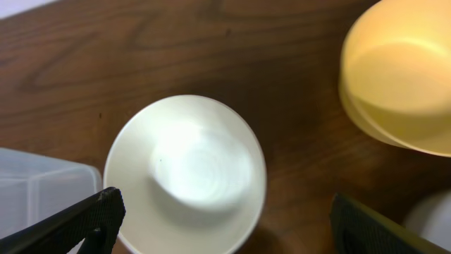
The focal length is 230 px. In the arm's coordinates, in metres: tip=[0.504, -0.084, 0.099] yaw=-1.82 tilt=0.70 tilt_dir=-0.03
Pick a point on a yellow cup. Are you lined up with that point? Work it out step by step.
Yellow cup: at (395, 82)
Going straight down, the gripper lands at: (245, 198)
Offset right in the picture ~ 0.129 m
Offset up in the picture ~ 0.096 m
Picture right, in the arm's axes = (cos(yaw), sin(yaw)) = (cos(-1.82), sin(-1.82)) = (-0.247, -0.969)
Picture up, in the arm's axes = (-sin(yaw), cos(yaw)) = (0.969, -0.247)
Move = offset right * picture right + offset up * picture up = 0.129 * (-0.247, -0.969) + 0.096 * (0.969, -0.247) = (0.061, -0.149) m
Target = tip + move = (0.504, -0.084) + (0.061, -0.149) = (0.565, -0.233) m
Distance to move = sqrt(0.061**2 + (-0.149)**2) = 0.161 m
Lined up (within 0.02 m)? 0.161 >= 0.02, so no
